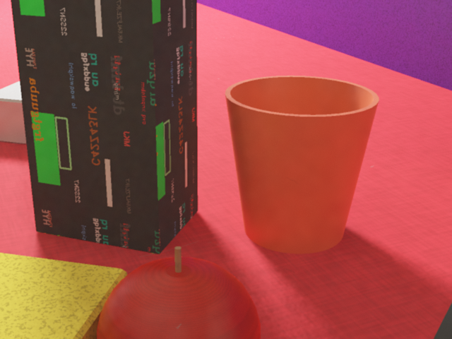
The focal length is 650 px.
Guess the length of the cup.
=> 0.117 m
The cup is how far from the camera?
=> 0.355 m
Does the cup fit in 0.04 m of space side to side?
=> no
